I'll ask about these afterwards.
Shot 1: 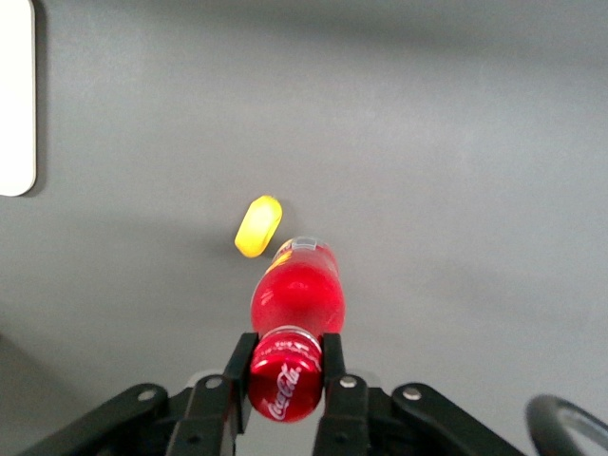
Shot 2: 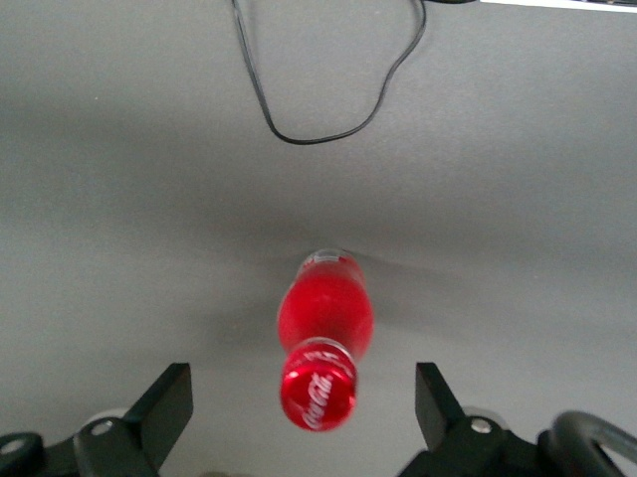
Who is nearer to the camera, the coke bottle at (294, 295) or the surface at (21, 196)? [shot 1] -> coke bottle at (294, 295)
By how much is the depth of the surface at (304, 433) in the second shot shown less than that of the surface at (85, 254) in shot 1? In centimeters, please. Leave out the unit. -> 18.8
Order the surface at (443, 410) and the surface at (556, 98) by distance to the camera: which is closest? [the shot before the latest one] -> surface at (443, 410)
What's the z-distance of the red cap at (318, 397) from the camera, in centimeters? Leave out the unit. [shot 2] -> 11.8
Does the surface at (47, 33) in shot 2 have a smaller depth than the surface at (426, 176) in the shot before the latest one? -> yes
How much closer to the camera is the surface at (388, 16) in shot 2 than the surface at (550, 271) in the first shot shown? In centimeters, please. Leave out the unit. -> 21.8
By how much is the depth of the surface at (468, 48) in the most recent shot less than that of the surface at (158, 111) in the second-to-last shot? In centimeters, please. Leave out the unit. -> 18.5
